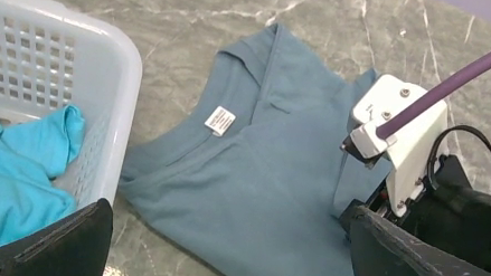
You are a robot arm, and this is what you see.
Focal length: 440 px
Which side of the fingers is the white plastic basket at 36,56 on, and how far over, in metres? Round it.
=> left: 0.15 metres
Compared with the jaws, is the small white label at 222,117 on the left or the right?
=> left
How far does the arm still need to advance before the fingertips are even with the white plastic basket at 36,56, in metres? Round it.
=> around 0.18 metres
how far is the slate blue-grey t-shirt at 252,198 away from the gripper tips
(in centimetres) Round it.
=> around 26 centimetres
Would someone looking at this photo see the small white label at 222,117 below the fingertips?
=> no
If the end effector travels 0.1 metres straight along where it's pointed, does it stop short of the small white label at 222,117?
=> yes
